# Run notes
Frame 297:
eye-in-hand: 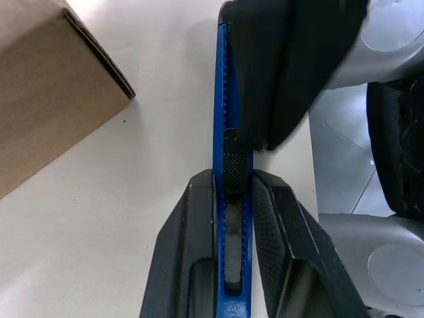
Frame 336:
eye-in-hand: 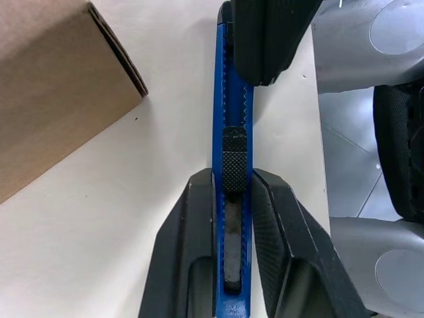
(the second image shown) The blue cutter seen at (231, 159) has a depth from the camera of 100 mm.
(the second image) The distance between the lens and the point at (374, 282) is 257 mm.
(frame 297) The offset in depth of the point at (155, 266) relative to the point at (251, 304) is -34 mm.
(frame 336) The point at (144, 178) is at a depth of 107 mm.
